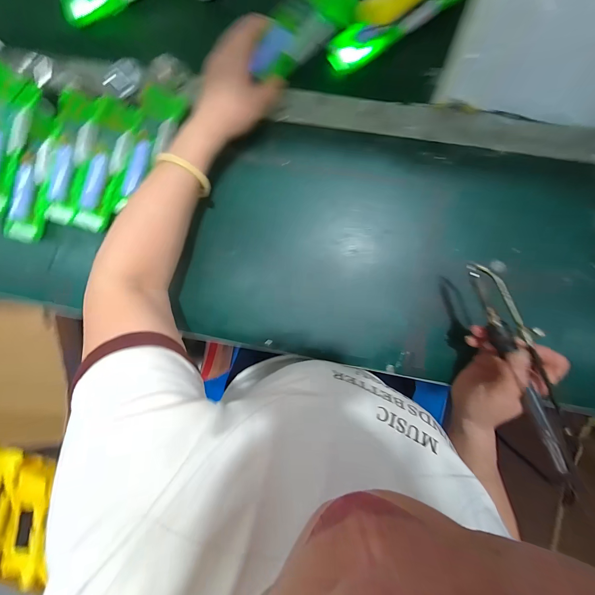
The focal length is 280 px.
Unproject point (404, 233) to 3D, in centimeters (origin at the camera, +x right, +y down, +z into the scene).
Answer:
(14.1, -8.4, 37.3)

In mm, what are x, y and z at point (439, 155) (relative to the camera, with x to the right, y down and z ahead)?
(182, -182, 365)

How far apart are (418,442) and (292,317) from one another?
0.199m

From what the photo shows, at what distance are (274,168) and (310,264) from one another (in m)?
0.138

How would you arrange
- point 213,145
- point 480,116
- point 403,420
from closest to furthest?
point 403,420 → point 213,145 → point 480,116

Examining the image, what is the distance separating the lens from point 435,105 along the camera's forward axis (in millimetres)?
363

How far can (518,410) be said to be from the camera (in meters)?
0.289

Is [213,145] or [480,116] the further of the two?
[480,116]

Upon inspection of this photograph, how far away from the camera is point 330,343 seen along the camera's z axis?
1.207 feet

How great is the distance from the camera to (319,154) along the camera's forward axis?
0.383 meters

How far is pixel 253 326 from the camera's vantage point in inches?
15.18

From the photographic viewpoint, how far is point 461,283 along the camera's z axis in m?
0.352

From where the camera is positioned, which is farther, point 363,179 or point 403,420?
point 363,179

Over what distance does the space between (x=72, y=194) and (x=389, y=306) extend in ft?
1.449

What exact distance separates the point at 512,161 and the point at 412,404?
32.6cm

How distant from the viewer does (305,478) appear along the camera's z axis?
7.43 inches

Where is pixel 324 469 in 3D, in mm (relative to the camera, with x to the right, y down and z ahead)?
(19, 121, 201)

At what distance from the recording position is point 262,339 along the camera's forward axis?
0.383m

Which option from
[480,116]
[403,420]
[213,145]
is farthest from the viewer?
[480,116]

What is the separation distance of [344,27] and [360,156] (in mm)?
153

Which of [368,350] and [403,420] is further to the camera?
[368,350]

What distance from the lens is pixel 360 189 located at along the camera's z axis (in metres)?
0.384
